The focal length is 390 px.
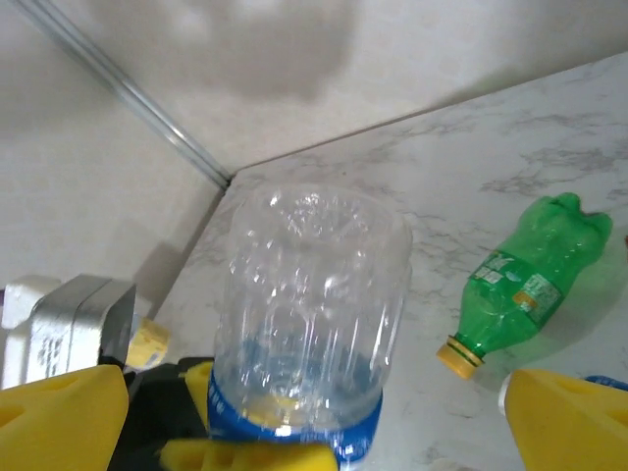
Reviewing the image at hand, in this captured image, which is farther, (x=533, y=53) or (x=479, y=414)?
(x=533, y=53)

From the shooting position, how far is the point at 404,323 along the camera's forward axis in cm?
38.0

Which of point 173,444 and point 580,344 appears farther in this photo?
point 580,344

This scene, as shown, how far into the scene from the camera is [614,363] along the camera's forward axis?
0.858 feet

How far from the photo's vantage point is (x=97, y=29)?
0.665m

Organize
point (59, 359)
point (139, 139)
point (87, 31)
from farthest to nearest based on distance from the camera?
point (139, 139)
point (87, 31)
point (59, 359)

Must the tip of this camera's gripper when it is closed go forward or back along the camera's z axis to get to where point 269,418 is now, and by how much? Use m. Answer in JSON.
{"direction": "forward", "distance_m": 0.049}

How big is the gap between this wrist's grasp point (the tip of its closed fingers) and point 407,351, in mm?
288

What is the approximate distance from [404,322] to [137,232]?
23.24 inches

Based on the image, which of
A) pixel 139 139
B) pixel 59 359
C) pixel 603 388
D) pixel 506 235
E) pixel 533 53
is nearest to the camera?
pixel 603 388

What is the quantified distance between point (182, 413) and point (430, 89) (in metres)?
0.517

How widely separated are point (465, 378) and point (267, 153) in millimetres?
610

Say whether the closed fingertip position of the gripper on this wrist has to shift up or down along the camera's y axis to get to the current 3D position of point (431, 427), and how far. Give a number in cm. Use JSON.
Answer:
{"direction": "down", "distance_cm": 11.6}

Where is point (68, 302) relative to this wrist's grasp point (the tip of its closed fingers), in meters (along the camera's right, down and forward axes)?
(-0.089, -0.013, 0.044)

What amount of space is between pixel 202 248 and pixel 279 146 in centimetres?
24.8

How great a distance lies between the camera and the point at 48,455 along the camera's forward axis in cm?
6.9

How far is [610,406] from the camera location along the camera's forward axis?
0.071 meters

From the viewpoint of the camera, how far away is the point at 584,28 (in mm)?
419

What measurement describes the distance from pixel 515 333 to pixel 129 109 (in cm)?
78.5

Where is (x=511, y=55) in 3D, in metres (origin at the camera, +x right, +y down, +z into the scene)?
(0.242, -0.224, 0.468)

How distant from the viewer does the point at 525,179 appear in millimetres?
393

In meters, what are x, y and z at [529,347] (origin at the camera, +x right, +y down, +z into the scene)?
(0.168, 0.085, 0.299)

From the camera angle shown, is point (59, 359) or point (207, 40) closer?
point (59, 359)

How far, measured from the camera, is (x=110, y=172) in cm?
73.4

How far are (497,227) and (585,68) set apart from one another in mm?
226

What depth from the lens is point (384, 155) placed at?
0.565 metres

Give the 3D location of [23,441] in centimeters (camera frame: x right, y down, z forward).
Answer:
(-4.8, 3.3, 6.3)
